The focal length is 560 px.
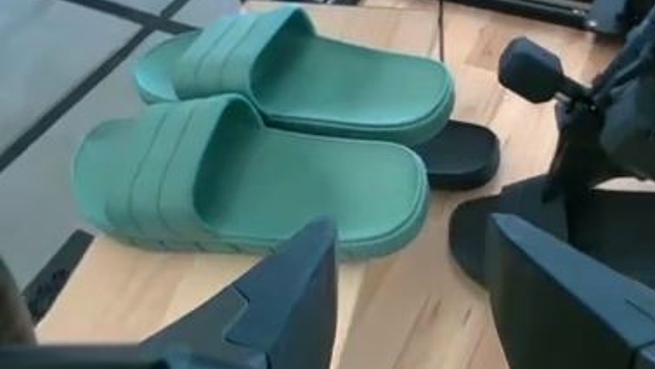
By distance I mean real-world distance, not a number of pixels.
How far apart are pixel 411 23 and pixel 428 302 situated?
0.828 ft

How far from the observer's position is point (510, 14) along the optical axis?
2.357ft

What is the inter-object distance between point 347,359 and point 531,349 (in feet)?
1.380

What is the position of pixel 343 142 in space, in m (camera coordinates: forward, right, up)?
(0.388, 0.012, 0.029)

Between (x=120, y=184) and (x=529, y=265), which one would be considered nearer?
(x=529, y=265)

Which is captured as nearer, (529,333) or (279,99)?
(529,333)

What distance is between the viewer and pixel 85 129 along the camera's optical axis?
2039mm

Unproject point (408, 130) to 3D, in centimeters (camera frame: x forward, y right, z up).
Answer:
(38.6, 5.6, 3.8)

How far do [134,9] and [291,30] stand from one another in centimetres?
227.7

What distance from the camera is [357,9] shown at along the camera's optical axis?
0.525 metres

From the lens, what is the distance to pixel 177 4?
2436mm

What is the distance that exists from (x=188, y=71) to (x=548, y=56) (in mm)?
269

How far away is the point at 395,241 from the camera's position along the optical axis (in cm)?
34.0

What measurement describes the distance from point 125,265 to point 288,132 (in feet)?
0.476

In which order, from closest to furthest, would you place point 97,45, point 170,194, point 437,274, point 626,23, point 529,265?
point 529,265
point 170,194
point 437,274
point 626,23
point 97,45

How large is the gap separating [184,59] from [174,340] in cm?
40.4

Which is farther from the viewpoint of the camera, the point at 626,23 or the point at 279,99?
the point at 626,23

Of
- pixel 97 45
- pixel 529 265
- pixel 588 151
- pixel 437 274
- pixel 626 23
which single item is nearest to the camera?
pixel 529 265

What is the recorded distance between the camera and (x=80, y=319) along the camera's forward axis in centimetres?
38.5

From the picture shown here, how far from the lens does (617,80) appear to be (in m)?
0.360

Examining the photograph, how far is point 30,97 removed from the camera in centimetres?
220.4

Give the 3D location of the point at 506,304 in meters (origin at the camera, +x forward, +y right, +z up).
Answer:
(0.093, 0.030, -0.020)

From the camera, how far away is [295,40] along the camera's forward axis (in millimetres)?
450
